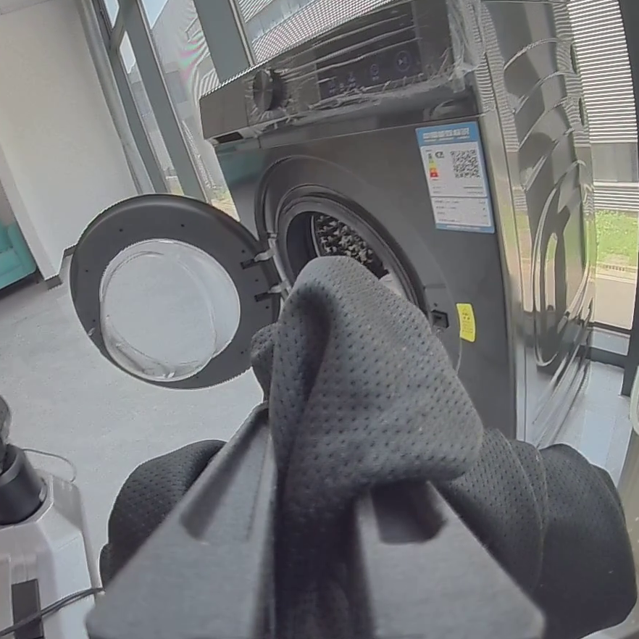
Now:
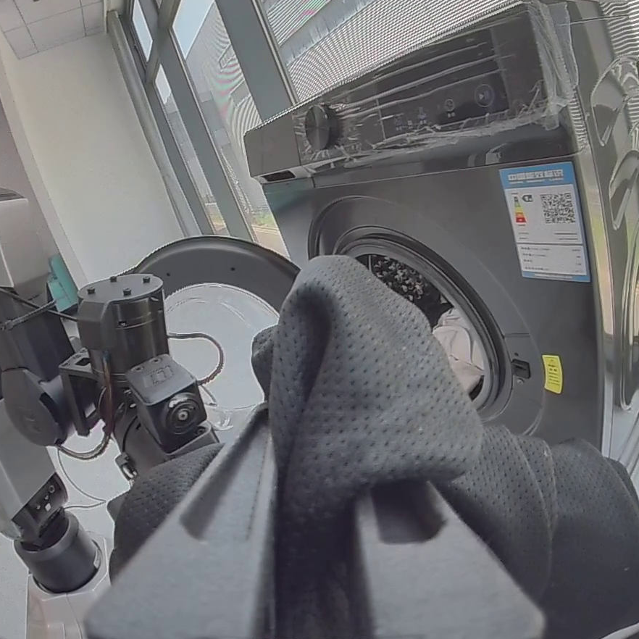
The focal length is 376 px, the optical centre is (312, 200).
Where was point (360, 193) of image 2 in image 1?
[299, 153]
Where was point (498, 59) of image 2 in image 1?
[415, 28]
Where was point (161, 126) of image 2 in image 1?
[123, 94]
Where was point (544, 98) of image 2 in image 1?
[451, 64]
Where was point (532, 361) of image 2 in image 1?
[449, 311]
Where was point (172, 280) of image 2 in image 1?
[124, 236]
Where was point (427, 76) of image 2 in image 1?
[357, 43]
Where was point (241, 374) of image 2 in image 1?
[188, 328]
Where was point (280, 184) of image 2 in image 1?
[230, 145]
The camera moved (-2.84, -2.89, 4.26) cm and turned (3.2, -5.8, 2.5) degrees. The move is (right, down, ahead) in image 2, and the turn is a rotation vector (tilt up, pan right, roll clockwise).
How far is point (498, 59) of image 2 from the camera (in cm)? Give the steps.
Same point in image 1: (415, 28)
Lens distortion: too large to triangulate
Depth ≈ 26.5 cm
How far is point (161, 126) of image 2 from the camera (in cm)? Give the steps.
Same point in image 1: (123, 94)
Lens distortion: too large to triangulate
Depth ≈ 409.4 cm
